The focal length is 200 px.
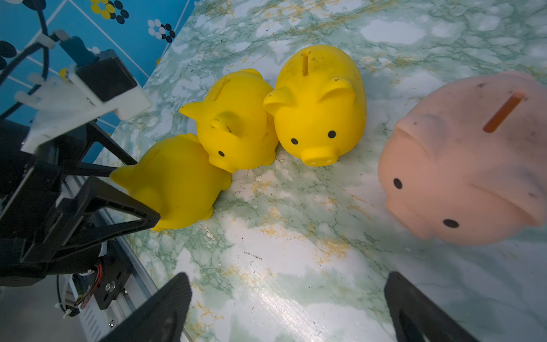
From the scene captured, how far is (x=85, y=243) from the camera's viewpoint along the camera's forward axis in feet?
0.60

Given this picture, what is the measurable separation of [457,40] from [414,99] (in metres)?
0.09

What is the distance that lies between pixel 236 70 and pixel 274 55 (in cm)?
8.2

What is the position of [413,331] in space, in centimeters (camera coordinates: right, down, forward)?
(5.2, 5.6, 7.3)

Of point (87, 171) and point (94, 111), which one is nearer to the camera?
point (94, 111)

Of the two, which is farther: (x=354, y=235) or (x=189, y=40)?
(x=189, y=40)

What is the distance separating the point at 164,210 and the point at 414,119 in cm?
26.0

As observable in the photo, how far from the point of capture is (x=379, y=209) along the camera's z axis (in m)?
0.21

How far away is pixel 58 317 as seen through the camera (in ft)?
1.20

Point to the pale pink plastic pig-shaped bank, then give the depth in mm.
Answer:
[469,167], 107 mm

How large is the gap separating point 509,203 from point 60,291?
605 millimetres

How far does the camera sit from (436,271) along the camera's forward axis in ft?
0.57

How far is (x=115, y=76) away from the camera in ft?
0.57

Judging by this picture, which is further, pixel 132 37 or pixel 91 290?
pixel 132 37

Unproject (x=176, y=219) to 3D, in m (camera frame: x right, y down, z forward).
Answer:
(-0.119, 0.055, 0.253)

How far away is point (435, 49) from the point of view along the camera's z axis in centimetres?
23.8

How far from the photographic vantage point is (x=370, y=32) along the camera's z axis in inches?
11.26

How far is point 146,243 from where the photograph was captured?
33.7 centimetres
